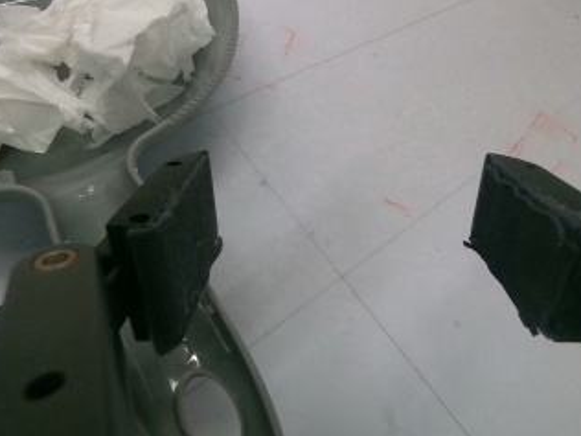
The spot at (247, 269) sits 14.7 cm from the camera.
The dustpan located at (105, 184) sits 15.4 cm from the camera.
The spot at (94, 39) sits 13.7 cm from the camera.
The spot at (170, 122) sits 16.2 cm from the camera.
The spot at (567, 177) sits 18.7 cm from the camera.
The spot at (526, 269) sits 8.5 cm from the camera.
